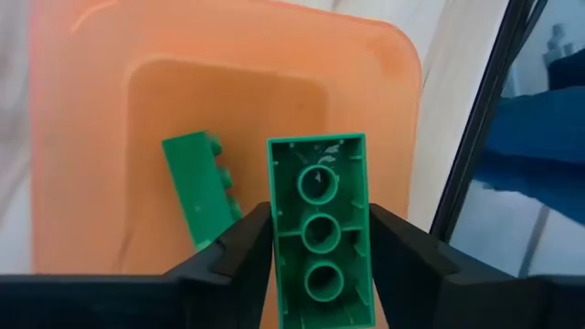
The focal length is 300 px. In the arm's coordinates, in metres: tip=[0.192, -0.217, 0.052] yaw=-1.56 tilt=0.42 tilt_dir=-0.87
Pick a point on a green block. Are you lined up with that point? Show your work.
Green block: at (320, 183)
Where the gripper would land: (321, 218)
Offset right in the image ≈ -0.003 m
Offset up in the image ≈ 0.014 m
Image right, in the arm's axes = (cos(yaw), sin(yaw)) = (cos(-1.56), sin(-1.56)) = (0.011, -1.000)
Image up, in the arm's axes = (-sin(yaw), cos(yaw)) = (1.000, 0.011)
Move = offset right × image right + offset up × image up = -0.003 × (0.011, -1.000) + 0.014 × (1.000, 0.011) = (0.014, 0.003) m
Goal = tip + move = (0.192, -0.217) + (0.014, 0.003) = (0.206, -0.214) m
Distance to move = √(0.014² + 0.003²) = 0.014 m
Lined up (within 0.02 m)? 0.014 < 0.02, so yes
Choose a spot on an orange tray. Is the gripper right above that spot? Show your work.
Orange tray: at (219, 100)
Where the gripper would land: (321, 218)
Offset right in the image ≈ -0.030 m
Offset up in the image ≈ 0.049 m
Image right, in the arm's axes = (cos(yaw), sin(yaw)) = (cos(-1.56), sin(-1.56)) = (0.011, -1.000)
Image up, in the arm's axes = (-sin(yaw), cos(yaw)) = (1.000, 0.011)
Move = offset right × image right + offset up × image up = -0.030 × (0.011, -1.000) + 0.049 × (1.000, 0.011) = (0.049, 0.031) m
Goal = tip + move = (0.192, -0.217) + (0.049, 0.031) = (0.241, -0.186) m
Distance to move = √(0.049² + 0.031²) = 0.058 m
Lined up (within 0.02 m)? 0.058 ≥ 0.02, so no
